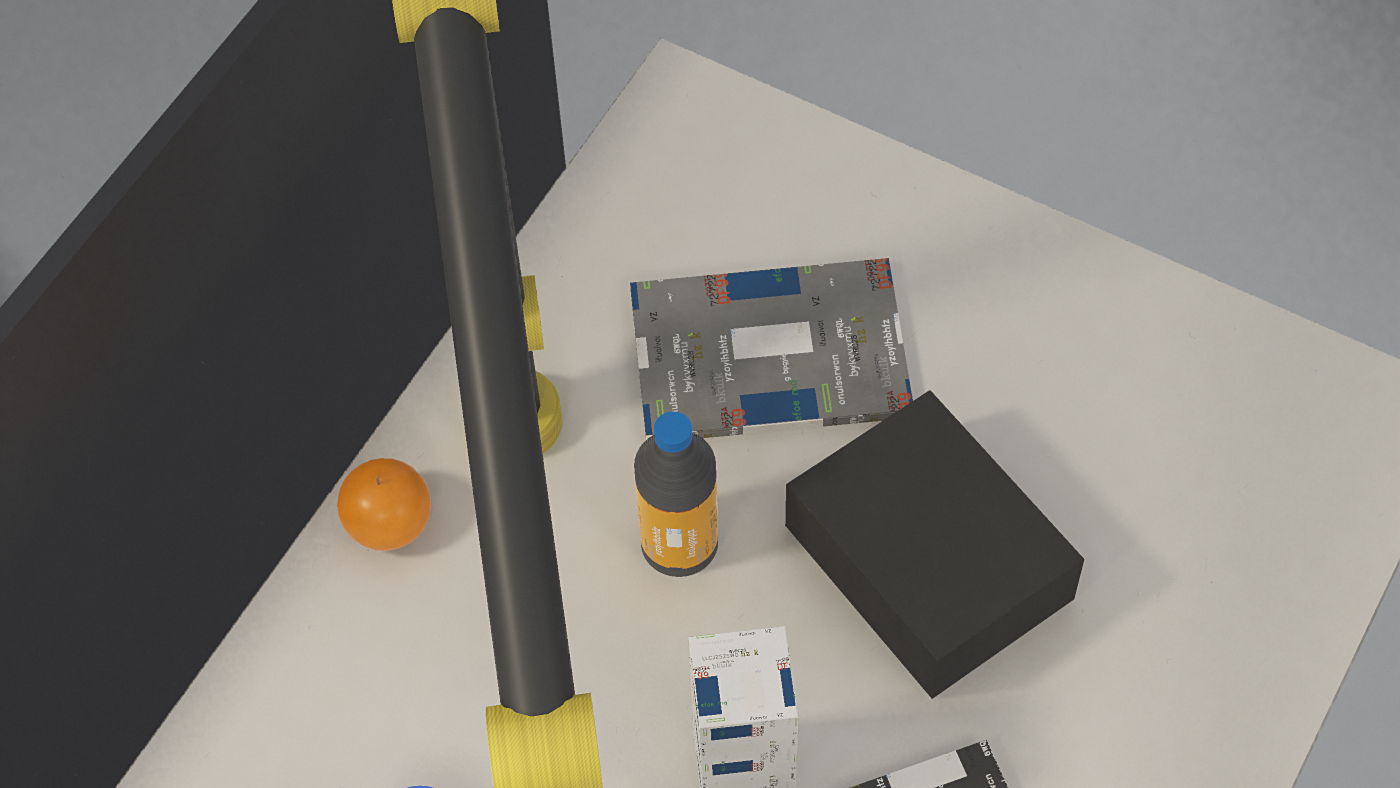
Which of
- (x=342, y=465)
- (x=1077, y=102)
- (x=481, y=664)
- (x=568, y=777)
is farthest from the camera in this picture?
(x=1077, y=102)

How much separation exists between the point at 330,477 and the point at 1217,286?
2.935 feet

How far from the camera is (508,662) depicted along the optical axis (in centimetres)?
154.4

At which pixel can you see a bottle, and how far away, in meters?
(676, 498), 1.960 meters

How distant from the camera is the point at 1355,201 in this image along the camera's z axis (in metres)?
3.406

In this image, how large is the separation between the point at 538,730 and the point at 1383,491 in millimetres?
906

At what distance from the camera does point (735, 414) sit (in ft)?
7.032

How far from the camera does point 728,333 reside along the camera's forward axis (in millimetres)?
2186

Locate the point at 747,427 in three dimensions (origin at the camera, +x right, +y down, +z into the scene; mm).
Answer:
(41, 29, 2138)

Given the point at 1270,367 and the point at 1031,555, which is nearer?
the point at 1031,555

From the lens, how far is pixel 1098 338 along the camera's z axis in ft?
7.189

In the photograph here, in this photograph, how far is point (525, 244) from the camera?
225.5 centimetres

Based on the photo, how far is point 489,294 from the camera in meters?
1.584

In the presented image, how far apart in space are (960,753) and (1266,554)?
0.326m

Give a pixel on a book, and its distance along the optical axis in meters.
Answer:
(771, 348), 2.177 meters

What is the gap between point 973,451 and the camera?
2.048 m

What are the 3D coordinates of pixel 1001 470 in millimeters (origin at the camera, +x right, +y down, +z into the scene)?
(250, 63, 2038)

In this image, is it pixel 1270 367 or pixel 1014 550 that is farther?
pixel 1270 367

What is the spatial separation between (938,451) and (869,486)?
6.7 cm
